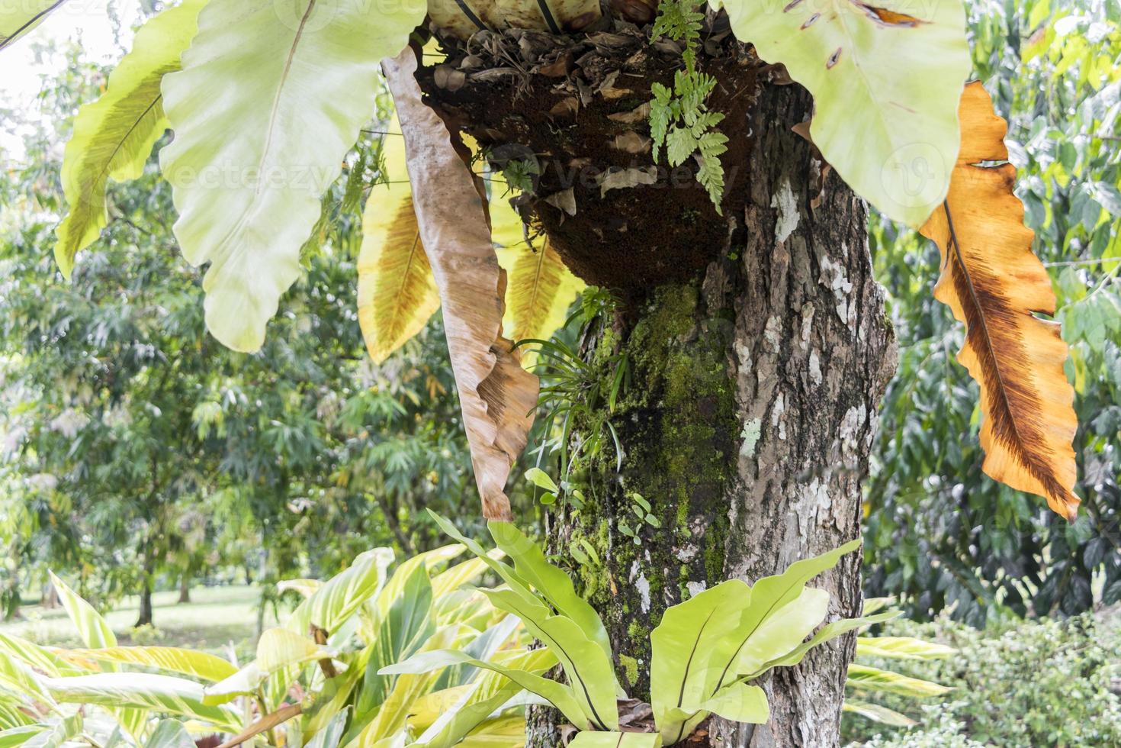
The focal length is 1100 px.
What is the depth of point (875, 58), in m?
0.95
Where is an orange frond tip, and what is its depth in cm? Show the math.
Location: (1004, 315)
Edge pixels: (968, 86), (1058, 514)
Size in pixels = √((1058 − 968)² + (514 − 86)²) = 437 px
Actual size ≈ 51.7 cm
Distance from the camera = focal length × actual size ÷ size in pixels = 1100 × 51.7 ÷ 437 = 130.1 cm
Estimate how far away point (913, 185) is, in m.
0.91
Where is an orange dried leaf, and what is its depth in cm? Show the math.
Location: (467, 291)
Edge pixels: (406, 48), (507, 520)
Size in pixels = √((507 − 406)² + (520 − 48)²) = 483 px
Actual size ≈ 53.1 cm
Distance from the camera = focal length × actual size ÷ size in pixels = 1100 × 53.1 ÷ 483 = 120.9 cm
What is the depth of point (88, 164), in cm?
142.8
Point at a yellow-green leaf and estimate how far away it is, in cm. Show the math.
Location: (393, 262)
Edge pixels: (391, 126), (391, 353)
Size in pixels = 353 − 126 = 227 px
Actual size ≈ 34.0 cm
Distance from the camera = focal length × actual size ÷ size in pixels = 1100 × 34.0 ÷ 227 = 164.8 cm
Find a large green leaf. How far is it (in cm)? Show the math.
Location: (513, 674)
Edge pixels: (386, 667), (583, 707)
Size in pixels = √((583 − 386)² + (707 − 667)²) = 201 px
Actual size ≈ 22.5 cm
Distance from the camera = focal length × actual size ÷ size in pixels = 1100 × 22.5 ÷ 201 = 123.1 cm
